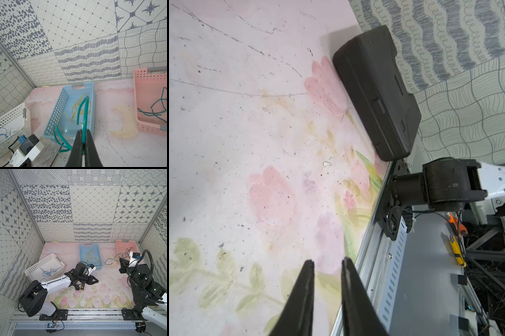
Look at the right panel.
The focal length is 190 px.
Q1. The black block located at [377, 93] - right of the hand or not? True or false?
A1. True

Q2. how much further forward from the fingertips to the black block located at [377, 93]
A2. Close to 11.5 in.

